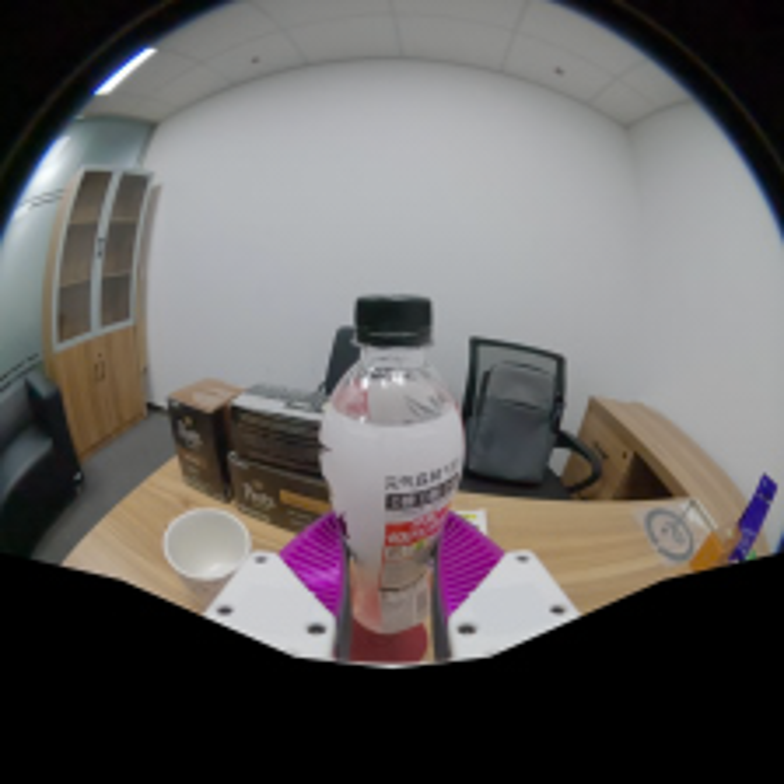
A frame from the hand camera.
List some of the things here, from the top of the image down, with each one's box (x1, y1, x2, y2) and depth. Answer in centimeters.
1. black office chair: [318, 326, 360, 396]; 130.1 cm
2. black office chair: [462, 336, 602, 500]; 101.5 cm
3. gray backpack: [466, 360, 556, 483]; 99.3 cm
4. brown cardboard box: [168, 378, 242, 500]; 32.2 cm
5. brown cardboard box: [228, 452, 329, 532]; 32.7 cm
6. white cup: [164, 508, 252, 602]; 24.4 cm

